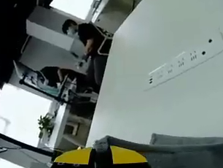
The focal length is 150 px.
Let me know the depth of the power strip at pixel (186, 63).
0.35 m
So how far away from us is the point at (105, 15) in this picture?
2.89 m
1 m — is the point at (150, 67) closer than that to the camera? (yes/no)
yes
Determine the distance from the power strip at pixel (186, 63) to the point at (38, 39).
4.98 m
